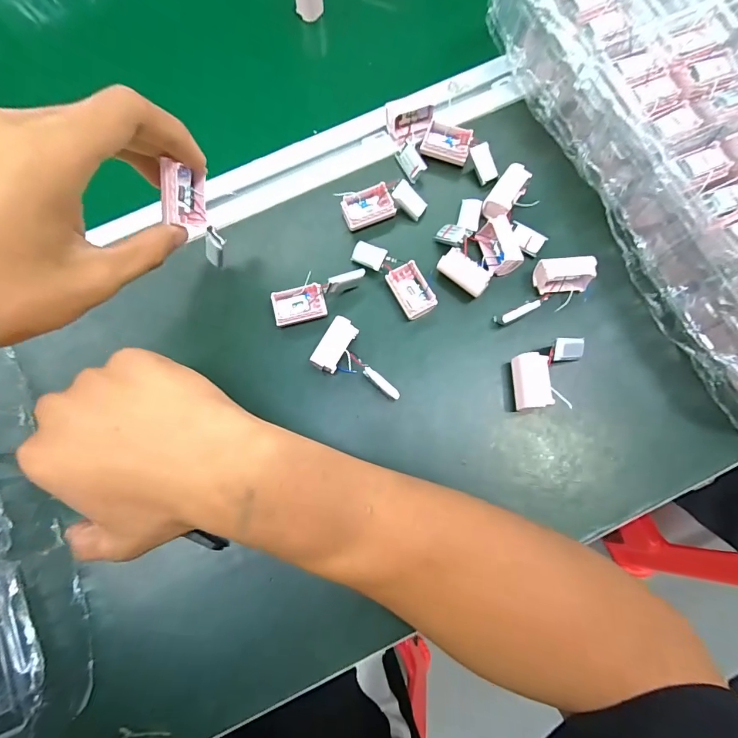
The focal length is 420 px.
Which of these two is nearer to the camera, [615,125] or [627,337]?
[615,125]

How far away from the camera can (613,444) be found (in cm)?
26.7

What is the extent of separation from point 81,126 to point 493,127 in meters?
0.271

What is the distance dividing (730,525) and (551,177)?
0.388m

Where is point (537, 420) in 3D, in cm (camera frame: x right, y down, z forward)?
(11.0, 3.4, 27.4)

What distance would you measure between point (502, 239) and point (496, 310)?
46 millimetres

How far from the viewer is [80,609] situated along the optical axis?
0.250 meters

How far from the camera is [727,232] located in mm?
243

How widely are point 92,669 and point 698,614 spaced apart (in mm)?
1553

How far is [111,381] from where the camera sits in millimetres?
201

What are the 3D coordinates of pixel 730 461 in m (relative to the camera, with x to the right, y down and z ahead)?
(0.226, 0.058, 0.262)

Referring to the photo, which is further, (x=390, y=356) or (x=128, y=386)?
(x=390, y=356)

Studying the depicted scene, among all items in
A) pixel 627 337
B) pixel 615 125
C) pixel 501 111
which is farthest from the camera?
pixel 501 111

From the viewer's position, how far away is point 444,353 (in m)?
0.282

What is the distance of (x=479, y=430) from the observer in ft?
0.893

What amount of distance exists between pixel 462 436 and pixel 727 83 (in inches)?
10.61

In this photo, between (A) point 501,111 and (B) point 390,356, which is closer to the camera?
(B) point 390,356

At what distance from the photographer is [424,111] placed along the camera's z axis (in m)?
0.308

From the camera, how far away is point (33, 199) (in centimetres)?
15.7

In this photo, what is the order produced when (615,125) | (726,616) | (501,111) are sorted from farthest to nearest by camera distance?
(726,616)
(501,111)
(615,125)

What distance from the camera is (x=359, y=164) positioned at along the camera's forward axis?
1.048ft

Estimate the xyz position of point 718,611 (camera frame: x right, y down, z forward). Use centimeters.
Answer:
(95.2, 66.0, 113.3)

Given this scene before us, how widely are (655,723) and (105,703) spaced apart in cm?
28.9
